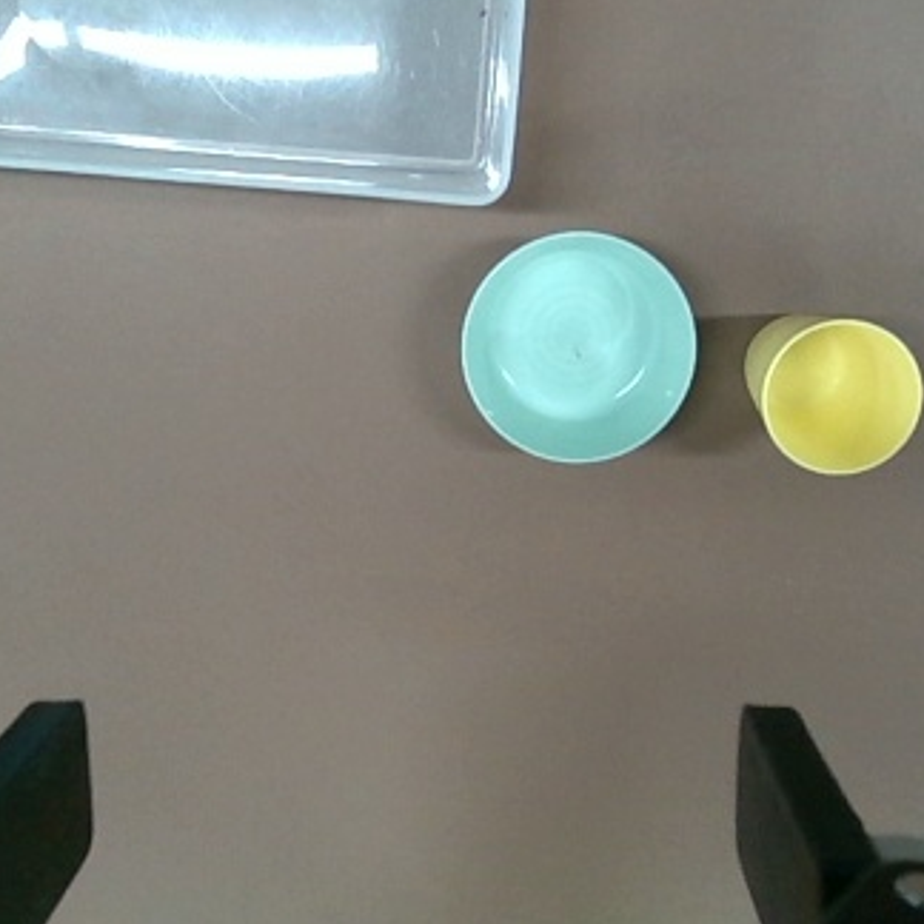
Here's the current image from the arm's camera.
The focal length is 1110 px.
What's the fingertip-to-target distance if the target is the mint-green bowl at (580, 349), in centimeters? 45.0
